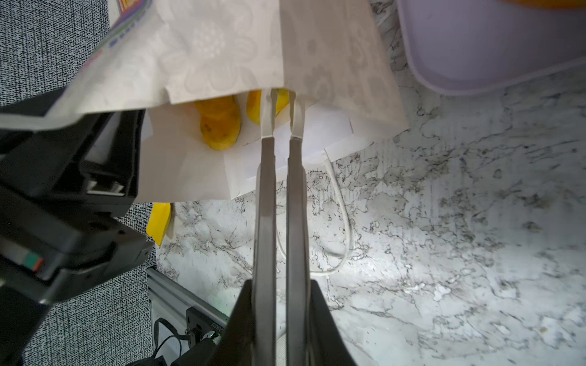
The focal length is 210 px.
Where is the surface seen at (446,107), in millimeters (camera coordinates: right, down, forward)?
(106, -43, 135)

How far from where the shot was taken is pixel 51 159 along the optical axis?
8.6cm

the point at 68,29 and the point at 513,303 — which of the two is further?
the point at 68,29

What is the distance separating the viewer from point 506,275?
122 millimetres

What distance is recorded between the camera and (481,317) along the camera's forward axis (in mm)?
130

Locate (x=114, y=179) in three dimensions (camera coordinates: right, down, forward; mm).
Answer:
(-102, 2, 123)

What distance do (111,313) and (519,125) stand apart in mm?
690

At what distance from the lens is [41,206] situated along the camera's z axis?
0.081m

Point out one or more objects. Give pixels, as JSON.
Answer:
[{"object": "fake bread", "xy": [252, 107]}]

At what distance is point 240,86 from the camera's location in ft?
0.213

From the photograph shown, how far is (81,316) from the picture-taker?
0.418 m

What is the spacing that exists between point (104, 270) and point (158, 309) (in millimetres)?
489

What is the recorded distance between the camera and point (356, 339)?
0.595 feet

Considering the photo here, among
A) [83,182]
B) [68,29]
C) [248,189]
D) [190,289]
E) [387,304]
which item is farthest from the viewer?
[68,29]

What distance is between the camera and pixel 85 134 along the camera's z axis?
90 millimetres

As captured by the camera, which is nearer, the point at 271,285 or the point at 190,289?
the point at 271,285

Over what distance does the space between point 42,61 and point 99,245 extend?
541mm

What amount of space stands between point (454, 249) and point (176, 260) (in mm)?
431
